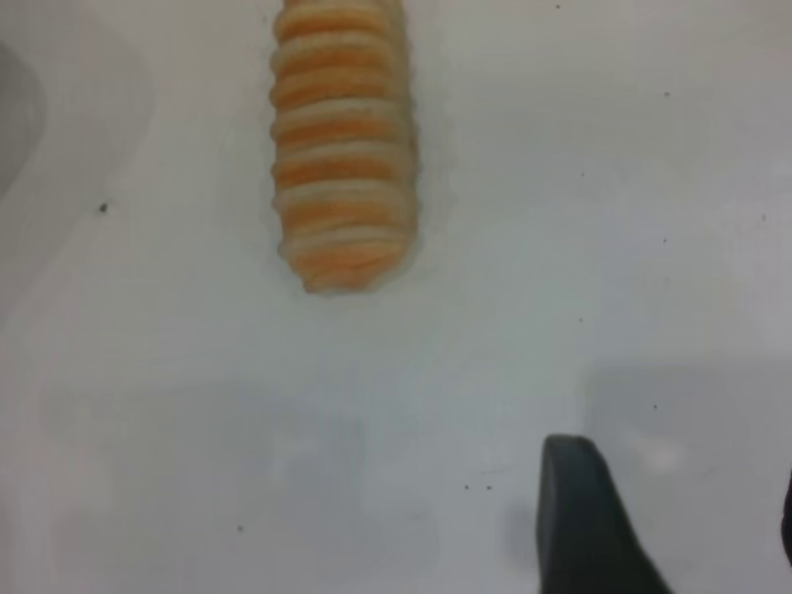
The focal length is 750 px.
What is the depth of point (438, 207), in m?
0.346
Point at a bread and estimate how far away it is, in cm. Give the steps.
Pixel: (344, 203)
Edges: (277, 146), (413, 143)
Size in the image = sqrt((413 - 277)^2 + (146 - 143)^2) = 136 px
Actual size ≈ 6.0 cm
Distance from the camera = focal length * actual size / size in the image = 750 * 6.0 / 136 = 33.1 cm
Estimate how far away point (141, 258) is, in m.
0.371
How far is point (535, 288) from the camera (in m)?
0.332
